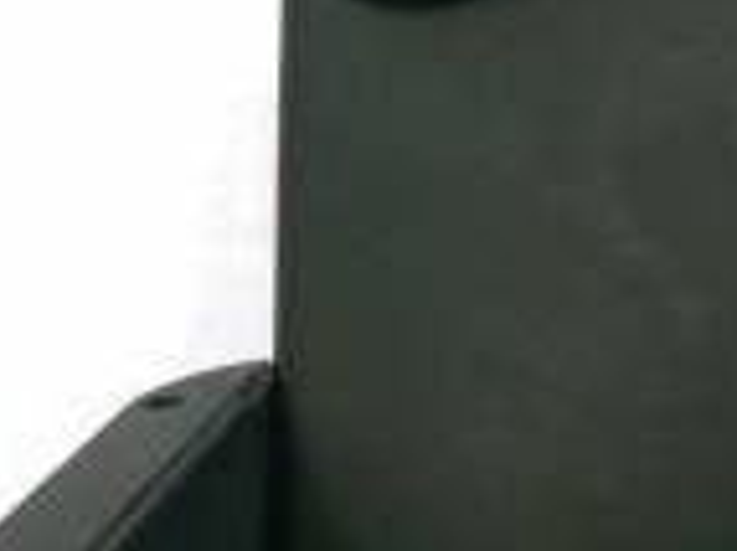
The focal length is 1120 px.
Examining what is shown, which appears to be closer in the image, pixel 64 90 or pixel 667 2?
pixel 667 2

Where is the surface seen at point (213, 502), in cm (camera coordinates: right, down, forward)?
(-1.1, 1.7, 8.6)

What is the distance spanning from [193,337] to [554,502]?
52 millimetres

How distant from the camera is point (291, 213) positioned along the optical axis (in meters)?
0.101

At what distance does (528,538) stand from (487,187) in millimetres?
30

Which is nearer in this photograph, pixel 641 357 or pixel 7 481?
pixel 641 357

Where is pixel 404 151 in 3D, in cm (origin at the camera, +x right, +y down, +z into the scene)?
(0.4, -1.1, 9.9)

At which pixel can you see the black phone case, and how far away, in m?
(713, 373), 0.088 m

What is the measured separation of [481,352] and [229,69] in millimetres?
57

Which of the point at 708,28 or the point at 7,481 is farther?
the point at 7,481

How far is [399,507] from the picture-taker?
0.306 feet

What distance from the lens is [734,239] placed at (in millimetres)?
90

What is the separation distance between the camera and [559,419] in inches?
3.58

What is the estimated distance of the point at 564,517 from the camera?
0.089 meters

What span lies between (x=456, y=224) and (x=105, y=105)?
0.057m

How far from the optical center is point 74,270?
0.133 metres

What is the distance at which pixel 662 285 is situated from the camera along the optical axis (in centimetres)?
9.1

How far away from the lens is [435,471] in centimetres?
9.3
